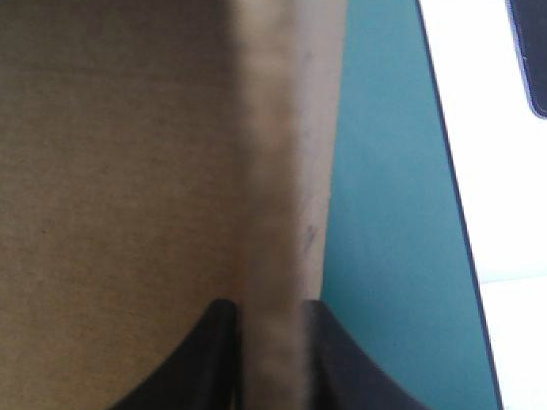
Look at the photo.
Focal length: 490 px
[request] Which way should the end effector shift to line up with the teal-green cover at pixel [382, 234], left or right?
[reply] right
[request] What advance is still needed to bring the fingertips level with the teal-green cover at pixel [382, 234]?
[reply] approximately 10.3 cm
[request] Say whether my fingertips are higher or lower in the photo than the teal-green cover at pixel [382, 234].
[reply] lower
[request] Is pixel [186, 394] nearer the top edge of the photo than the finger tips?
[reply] no
